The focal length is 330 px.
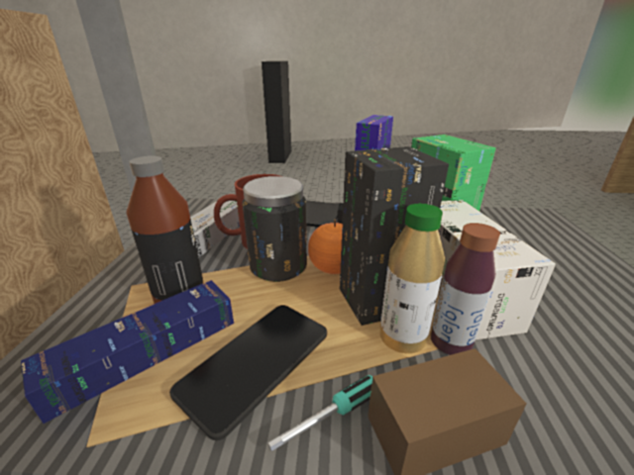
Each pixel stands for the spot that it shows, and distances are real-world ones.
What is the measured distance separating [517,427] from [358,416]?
0.426 ft

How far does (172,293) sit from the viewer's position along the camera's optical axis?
379mm

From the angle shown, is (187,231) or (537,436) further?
(187,231)

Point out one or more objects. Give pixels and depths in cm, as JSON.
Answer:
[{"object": "bottle", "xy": [466, 289], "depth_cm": 29.3}, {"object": "phone", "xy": [246, 370], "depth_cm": 30.6}]

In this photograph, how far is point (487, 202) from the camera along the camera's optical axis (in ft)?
7.486

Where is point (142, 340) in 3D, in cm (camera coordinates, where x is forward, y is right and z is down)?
(30.1, -16.0, 9.5)

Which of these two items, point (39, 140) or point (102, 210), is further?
point (102, 210)

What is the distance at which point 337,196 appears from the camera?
7.792 ft

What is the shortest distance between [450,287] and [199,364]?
246 mm

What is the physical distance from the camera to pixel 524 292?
32.9cm

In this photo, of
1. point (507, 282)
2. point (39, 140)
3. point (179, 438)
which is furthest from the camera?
point (39, 140)

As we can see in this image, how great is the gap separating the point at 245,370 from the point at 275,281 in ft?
0.479

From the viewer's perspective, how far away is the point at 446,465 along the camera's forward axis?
24.2cm

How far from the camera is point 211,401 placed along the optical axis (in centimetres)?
27.9

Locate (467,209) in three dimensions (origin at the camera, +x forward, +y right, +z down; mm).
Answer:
(428, 195, -37)

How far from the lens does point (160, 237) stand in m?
0.344

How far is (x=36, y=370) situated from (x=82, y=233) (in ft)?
1.559

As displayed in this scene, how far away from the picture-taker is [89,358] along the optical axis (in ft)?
0.925
